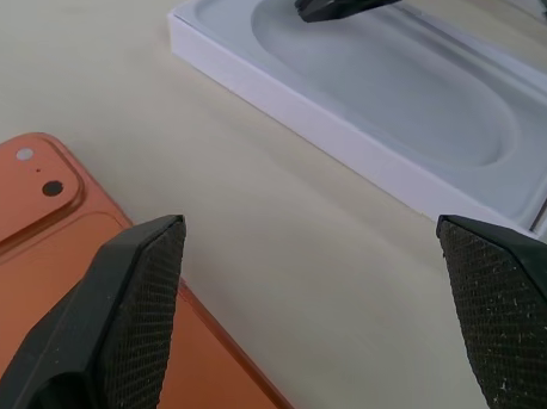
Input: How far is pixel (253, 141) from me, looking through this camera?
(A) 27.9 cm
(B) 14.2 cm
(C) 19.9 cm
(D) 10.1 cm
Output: C
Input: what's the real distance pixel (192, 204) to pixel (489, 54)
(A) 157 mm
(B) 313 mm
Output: A
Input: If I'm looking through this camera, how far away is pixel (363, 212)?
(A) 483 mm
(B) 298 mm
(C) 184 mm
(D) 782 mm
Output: C
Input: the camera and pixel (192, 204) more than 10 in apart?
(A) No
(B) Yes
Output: A
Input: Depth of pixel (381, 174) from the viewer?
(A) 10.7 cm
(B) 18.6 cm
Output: B
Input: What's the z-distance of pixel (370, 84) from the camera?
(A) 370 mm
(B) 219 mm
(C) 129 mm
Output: B
